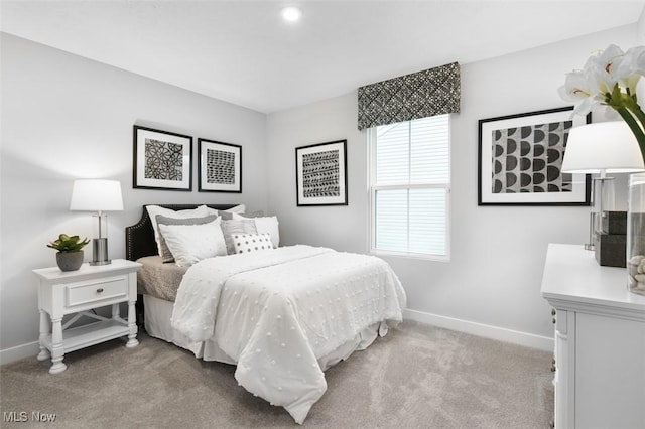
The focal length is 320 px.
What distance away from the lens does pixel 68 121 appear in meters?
2.72

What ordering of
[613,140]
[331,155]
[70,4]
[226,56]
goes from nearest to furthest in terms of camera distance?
[613,140] < [70,4] < [226,56] < [331,155]

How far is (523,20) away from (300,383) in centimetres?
282

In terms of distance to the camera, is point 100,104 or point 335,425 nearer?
point 335,425

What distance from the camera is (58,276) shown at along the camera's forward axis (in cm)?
228

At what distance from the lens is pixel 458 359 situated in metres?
2.44

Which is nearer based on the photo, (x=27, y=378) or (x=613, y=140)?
(x=613, y=140)

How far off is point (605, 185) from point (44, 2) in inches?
147

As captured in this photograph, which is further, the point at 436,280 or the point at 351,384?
the point at 436,280

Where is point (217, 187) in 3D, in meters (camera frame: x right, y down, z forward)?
(-1.30, -0.33, 3.92)

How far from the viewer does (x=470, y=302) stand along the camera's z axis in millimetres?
2971

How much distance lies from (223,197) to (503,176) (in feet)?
10.2

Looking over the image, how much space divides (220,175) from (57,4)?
2130 millimetres

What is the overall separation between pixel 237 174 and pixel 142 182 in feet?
3.88

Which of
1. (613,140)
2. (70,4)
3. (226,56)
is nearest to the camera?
(613,140)

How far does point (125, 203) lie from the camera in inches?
122

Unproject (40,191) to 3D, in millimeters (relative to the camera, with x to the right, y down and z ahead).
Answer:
(-2294, -185, 2584)

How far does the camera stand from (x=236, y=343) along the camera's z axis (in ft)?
6.60

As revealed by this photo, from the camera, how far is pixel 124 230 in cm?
309

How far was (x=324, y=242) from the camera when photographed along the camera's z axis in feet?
13.1

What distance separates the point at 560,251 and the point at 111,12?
3.29 m

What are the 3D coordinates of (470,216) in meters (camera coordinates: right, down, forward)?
(1.38, 0.01, 2.96)

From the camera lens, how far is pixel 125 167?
122 inches
